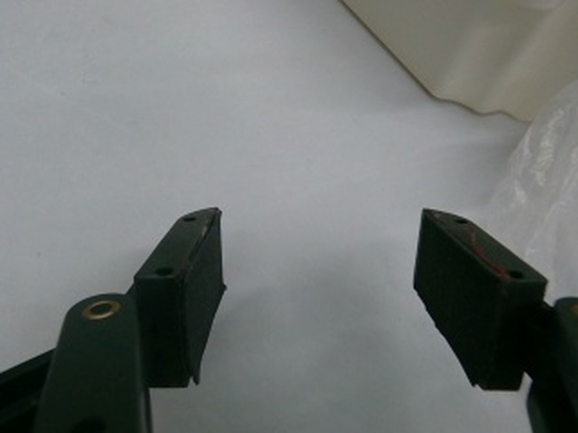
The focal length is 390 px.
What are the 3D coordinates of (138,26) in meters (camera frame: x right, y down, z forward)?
(-0.075, -0.094, 0.192)

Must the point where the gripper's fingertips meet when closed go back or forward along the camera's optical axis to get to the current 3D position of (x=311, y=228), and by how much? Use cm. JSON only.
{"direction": "forward", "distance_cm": 2.0}

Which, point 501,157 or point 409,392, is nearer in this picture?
point 409,392

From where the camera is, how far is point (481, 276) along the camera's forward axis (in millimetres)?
73

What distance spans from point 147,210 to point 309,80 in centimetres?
10.0

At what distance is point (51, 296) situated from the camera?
108mm

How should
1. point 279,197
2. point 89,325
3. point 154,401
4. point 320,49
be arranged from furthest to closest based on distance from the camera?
point 320,49 → point 279,197 → point 154,401 → point 89,325

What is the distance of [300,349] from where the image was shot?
4.29 inches

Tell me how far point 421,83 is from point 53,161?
0.162 m

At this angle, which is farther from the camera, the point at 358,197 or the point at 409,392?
the point at 358,197

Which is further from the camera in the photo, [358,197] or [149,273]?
[358,197]

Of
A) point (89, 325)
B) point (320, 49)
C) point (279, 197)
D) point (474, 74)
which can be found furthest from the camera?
point (320, 49)

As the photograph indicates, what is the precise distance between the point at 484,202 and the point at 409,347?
0.071 metres

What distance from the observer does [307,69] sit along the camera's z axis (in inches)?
7.41

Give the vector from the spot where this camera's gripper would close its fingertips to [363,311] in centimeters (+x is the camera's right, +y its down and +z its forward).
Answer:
(1.5, 2.1, 0.5)

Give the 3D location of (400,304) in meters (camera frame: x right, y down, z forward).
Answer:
(0.034, 0.027, 0.121)

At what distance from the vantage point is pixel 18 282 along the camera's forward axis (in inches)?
4.31

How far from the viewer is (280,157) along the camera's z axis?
151 millimetres

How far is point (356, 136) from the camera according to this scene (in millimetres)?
164

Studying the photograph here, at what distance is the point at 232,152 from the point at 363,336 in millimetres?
82

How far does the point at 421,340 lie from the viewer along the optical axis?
0.115 meters

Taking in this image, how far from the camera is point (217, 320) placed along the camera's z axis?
11.1cm

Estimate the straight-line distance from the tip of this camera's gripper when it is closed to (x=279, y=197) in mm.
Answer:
32

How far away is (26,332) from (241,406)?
2.37 inches

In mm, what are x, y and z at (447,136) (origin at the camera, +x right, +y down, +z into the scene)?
(69, -35, 173)

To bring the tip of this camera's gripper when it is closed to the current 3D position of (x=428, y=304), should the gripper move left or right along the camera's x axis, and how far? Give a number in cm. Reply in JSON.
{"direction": "right", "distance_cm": 2.5}

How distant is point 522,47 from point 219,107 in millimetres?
121
